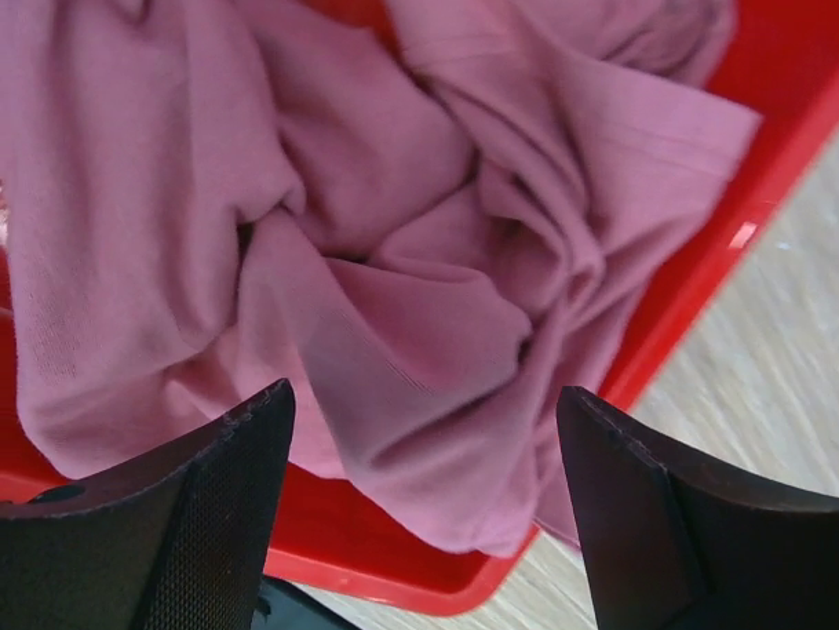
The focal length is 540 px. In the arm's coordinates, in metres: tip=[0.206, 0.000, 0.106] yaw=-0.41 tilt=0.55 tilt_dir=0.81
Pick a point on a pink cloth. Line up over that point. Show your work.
Pink cloth: pixel (460, 212)
Where the gripper would land: (418, 373)
Gap right in the image ≈ 0.022 m
Gap up in the image ≈ 0.043 m
Image right, in the arm's axes = (cos(yaw), sin(yaw)) = (cos(-0.41), sin(-0.41)) = (0.917, -0.399)
Image up, in the arm's axes = (-sin(yaw), cos(yaw)) = (0.399, 0.917)
Move = gap right * image right + gap up * image up = 0.022 * (0.917, -0.399) + 0.043 * (0.399, 0.917) = (0.037, 0.031) m
New position = tip + move = (0.206, 0.000) + (0.037, 0.031) = (0.243, 0.031) m
Length of the move = sqrt(0.037^2 + 0.031^2) = 0.048 m
Lined up before moving (within 0.02 m)? 0.048 >= 0.02, so no
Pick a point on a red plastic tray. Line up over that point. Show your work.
Red plastic tray: pixel (803, 58)
Where the gripper would land: (418, 373)
Gap right in the image ≈ 0.126 m
Gap up in the image ≈ 0.092 m
Image right, in the arm's axes = (cos(yaw), sin(yaw)) = (cos(-0.41), sin(-0.41)) = (0.917, -0.399)
Image up, in the arm's axes = (-sin(yaw), cos(yaw)) = (0.399, 0.917)
Move = gap right * image right + gap up * image up = 0.126 * (0.917, -0.399) + 0.092 * (0.399, 0.917) = (0.152, 0.034) m
New position = tip + move = (0.206, 0.000) + (0.152, 0.034) = (0.358, 0.034) m
Length of the move = sqrt(0.152^2 + 0.034^2) = 0.156 m
Lined up before moving (within 0.02 m)? 0.156 >= 0.02, so no
